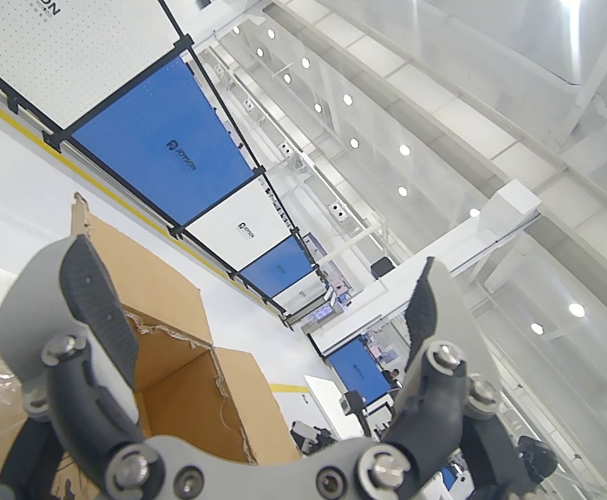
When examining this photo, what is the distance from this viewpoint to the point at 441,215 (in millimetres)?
10321

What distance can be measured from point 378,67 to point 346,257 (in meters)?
5.41

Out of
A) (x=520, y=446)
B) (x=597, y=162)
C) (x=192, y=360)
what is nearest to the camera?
(x=192, y=360)

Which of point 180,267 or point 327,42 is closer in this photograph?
point 180,267

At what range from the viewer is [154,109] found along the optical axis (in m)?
2.36

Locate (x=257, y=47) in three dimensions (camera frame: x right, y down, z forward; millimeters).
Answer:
(-1564, -6967, 11316)

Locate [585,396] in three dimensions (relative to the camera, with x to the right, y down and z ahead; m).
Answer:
(7.319, 3.814, 9.195)

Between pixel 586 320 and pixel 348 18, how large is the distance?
1004.7 cm

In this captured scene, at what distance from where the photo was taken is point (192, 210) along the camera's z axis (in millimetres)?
3377

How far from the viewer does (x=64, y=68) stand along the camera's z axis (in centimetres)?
183.2

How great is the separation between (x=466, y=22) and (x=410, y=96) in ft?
6.54

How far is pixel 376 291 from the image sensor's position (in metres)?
8.50

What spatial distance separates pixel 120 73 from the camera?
2.05 metres

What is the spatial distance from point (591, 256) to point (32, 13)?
391.03 inches

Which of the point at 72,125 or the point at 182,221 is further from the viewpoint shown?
the point at 182,221

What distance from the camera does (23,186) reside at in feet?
5.04

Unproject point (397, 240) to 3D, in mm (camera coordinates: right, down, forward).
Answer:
(2738, -295, 10391)

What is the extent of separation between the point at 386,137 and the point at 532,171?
391.6 cm

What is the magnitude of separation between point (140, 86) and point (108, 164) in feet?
2.23

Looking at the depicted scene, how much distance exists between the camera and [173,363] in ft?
1.82

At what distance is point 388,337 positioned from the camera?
9964mm

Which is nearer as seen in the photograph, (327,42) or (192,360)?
(192,360)

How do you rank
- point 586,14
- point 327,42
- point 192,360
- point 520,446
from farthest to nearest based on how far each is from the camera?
point 327,42 → point 586,14 → point 520,446 → point 192,360
